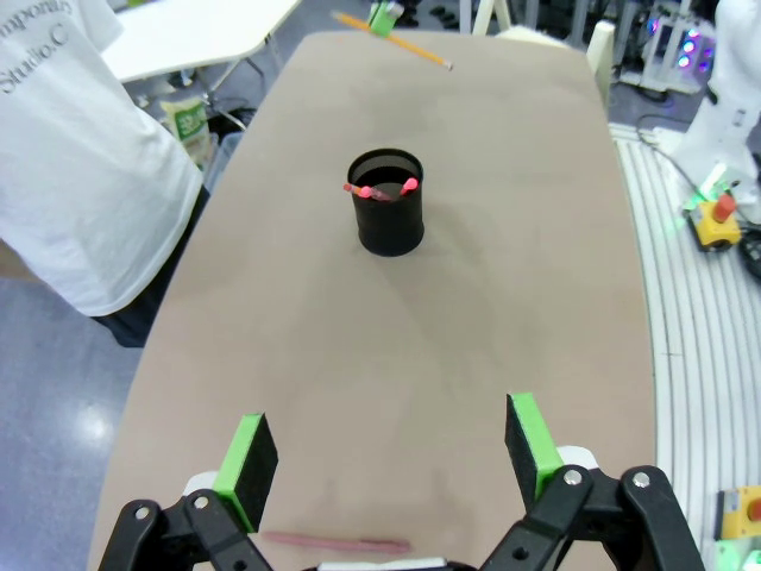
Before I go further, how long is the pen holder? around 12.7 cm
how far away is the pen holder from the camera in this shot around 46.8 cm
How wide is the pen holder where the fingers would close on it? around 7.3 cm
